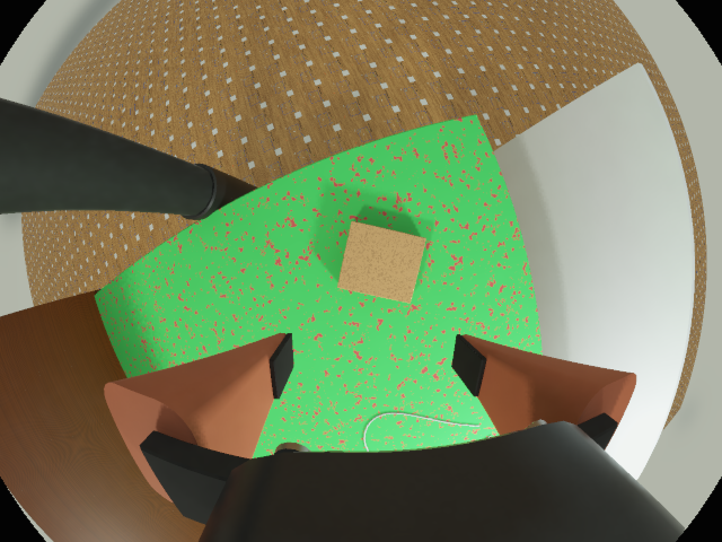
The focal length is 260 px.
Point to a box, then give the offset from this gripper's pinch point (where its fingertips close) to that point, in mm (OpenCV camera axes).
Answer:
[381,262], offset (21, -45, 225)

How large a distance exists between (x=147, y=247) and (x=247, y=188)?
140.9cm

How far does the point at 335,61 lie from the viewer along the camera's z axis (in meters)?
1.103

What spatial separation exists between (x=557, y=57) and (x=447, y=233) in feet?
6.983

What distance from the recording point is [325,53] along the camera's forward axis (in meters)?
1.096

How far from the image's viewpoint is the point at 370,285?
0.332m

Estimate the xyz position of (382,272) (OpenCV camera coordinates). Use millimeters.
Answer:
(28, 2, 330)

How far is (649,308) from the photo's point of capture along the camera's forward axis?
11.40 inches

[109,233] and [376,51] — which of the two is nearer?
[376,51]

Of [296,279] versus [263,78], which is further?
[263,78]

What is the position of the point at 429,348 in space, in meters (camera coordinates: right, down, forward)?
(0.103, 0.117, 0.370)

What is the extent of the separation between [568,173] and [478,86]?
1062 mm

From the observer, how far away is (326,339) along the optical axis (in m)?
0.371

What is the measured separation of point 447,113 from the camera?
3.721ft

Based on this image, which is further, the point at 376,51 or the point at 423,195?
the point at 376,51

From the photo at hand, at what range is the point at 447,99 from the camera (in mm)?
1123

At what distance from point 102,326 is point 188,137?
1294 mm

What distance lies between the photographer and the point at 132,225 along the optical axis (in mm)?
1237
